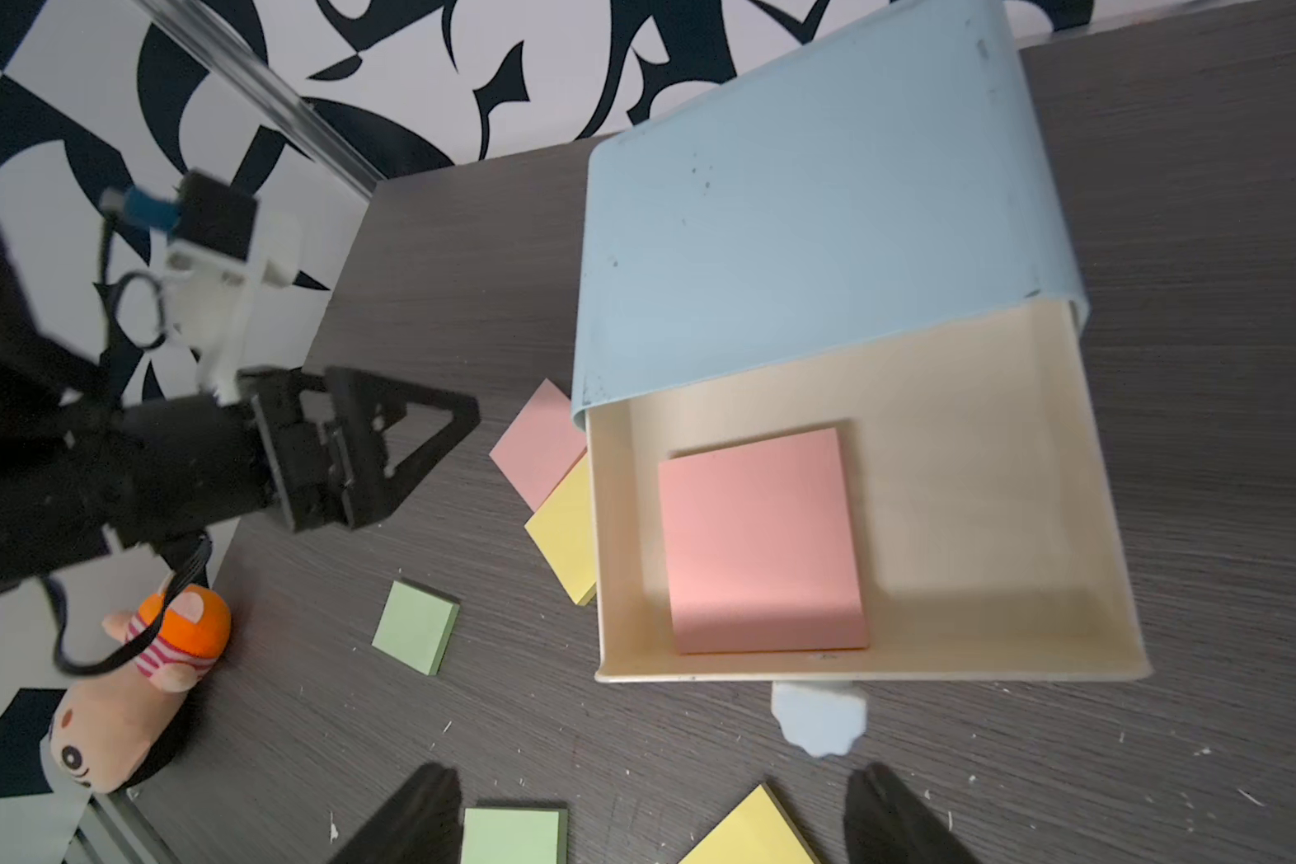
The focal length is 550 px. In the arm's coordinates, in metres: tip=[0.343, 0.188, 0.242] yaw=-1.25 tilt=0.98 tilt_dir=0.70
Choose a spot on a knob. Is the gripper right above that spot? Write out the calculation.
Knob: pixel (819, 720)
Spot straight below the gripper: (880, 756)
Error right in the picture ≈ 0.003 m
Error up in the picture ≈ 0.013 m
Picture right, in the arm's axes = (cos(yaw), sin(yaw)) = (cos(-1.25), sin(-1.25)) = (0.315, -0.949)
Picture up, in the arm's axes = (-sin(yaw), cos(yaw)) = (0.949, 0.315)
Move = error right × picture right + error up × picture up = 0.003 × (0.315, -0.949) + 0.013 × (0.949, 0.315) = (0.013, 0.001) m
Goal = tip + move = (0.343, 0.188) + (0.013, 0.001) = (0.356, 0.189) m
Distance to move = √(0.013² + 0.001²) = 0.013 m
Lined up (within 0.02 m)? 0.013 < 0.02, so yes
